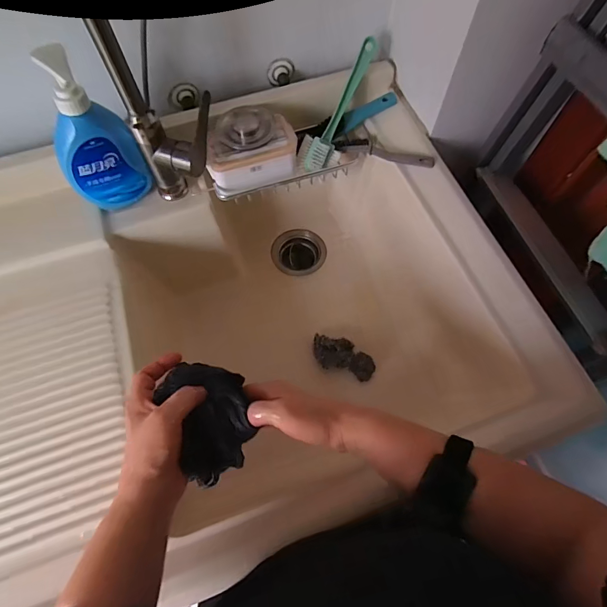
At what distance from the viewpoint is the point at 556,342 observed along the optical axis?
18.16 inches

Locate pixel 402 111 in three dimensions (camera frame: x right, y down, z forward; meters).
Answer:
(0.155, -0.300, 0.615)

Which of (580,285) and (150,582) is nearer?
(150,582)

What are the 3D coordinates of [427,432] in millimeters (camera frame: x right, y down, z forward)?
(111, 115, 350)

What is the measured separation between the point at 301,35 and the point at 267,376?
54.1 cm

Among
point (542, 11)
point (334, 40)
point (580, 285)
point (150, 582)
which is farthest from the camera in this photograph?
point (334, 40)

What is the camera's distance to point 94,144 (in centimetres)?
48.3

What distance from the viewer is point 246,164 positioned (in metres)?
0.573

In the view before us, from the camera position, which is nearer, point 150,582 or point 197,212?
point 150,582

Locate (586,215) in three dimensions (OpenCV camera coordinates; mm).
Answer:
(437, -136, 608)

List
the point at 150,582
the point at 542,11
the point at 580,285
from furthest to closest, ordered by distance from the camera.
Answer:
the point at 580,285
the point at 542,11
the point at 150,582

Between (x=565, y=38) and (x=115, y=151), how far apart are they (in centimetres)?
54.7

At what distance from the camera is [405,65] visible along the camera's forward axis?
0.602 meters

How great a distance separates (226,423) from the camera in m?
0.380

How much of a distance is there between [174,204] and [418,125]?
1.290 feet

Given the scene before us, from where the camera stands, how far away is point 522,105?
0.530 m

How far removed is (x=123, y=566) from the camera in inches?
11.24

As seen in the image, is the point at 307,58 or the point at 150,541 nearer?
the point at 150,541

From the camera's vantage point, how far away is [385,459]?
0.349 m

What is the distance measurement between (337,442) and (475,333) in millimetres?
279

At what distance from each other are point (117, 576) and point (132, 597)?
0.72 inches

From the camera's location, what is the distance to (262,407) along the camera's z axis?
36.2 cm

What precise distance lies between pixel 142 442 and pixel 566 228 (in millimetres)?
692
